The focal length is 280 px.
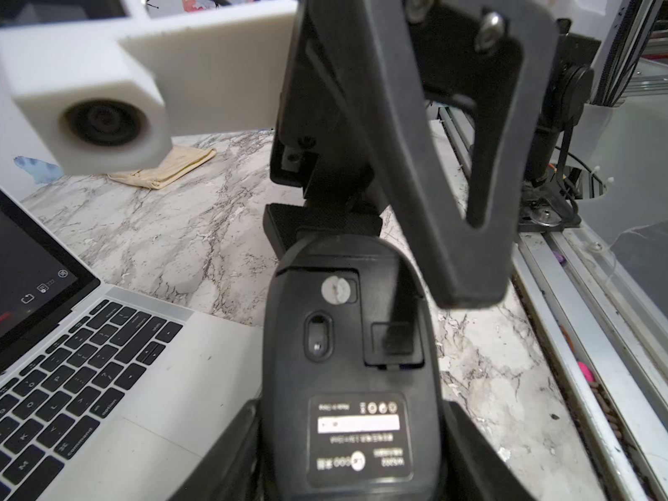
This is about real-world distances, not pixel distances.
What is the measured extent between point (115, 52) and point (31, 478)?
238 millimetres

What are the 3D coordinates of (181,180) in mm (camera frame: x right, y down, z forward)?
(-244, -105, 469)

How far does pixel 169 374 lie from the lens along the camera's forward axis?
21.5 cm

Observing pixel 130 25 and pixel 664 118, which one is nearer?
pixel 130 25

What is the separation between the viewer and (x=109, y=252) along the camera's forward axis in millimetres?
348

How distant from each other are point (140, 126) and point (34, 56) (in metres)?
0.02

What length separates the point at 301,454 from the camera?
0.217 feet

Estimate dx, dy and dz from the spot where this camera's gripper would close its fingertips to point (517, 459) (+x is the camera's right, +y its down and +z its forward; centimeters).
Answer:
(10.2, 6.2, 6.2)

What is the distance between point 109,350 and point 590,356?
14.51 inches

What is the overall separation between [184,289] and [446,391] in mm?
254

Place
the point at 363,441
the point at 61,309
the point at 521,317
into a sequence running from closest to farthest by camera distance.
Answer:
1. the point at 363,441
2. the point at 521,317
3. the point at 61,309

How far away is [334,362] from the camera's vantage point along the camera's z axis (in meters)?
0.08

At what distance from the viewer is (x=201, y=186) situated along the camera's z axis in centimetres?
44.6

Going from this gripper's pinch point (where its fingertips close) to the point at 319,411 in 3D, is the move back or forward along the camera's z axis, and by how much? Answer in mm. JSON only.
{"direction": "back", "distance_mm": 24}

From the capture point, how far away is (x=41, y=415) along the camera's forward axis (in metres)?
0.20

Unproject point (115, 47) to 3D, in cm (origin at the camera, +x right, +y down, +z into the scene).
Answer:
(-5.6, -4.9, 7.6)

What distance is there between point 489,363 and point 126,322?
0.30 meters

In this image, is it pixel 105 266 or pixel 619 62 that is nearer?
pixel 105 266

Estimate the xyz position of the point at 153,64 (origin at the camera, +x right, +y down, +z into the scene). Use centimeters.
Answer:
(-5.2, -5.0, 8.5)

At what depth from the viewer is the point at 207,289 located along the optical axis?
0.29 m

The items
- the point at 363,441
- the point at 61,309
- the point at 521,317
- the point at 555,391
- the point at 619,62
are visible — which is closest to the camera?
the point at 363,441

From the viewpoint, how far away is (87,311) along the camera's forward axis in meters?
0.27

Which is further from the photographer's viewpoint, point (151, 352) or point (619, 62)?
point (619, 62)

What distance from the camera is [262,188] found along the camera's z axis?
0.42m

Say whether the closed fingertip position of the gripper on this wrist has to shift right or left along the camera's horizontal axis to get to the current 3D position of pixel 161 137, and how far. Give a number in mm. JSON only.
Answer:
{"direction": "left", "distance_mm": 59}

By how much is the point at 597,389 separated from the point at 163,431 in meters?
0.29

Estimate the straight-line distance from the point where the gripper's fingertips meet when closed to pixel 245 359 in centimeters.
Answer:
14.5
